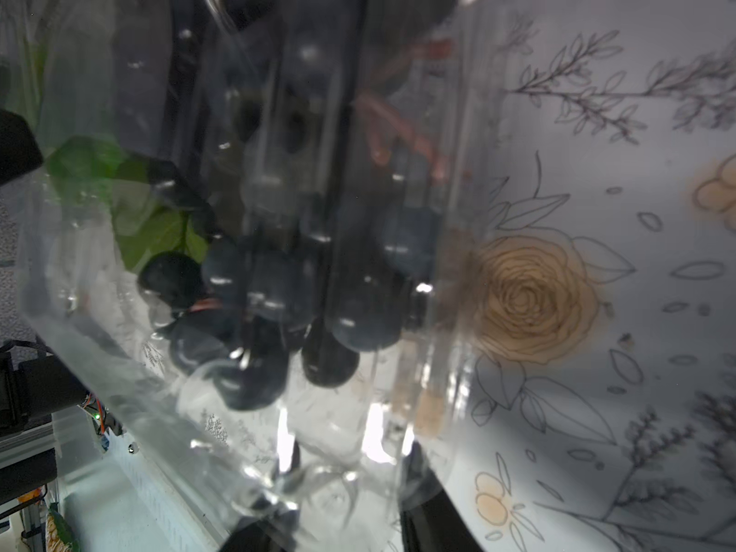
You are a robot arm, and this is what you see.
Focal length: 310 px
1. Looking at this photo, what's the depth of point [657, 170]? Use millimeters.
About 86 millimeters.
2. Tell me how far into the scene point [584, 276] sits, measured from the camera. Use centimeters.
Maybe 9.5 centimeters.
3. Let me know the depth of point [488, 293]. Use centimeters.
Maybe 11.0 centimeters.
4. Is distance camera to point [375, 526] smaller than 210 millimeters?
Yes.
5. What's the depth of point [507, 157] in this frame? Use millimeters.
Its depth is about 103 millimeters.
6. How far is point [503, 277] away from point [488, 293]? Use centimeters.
roughly 0.7 centimeters
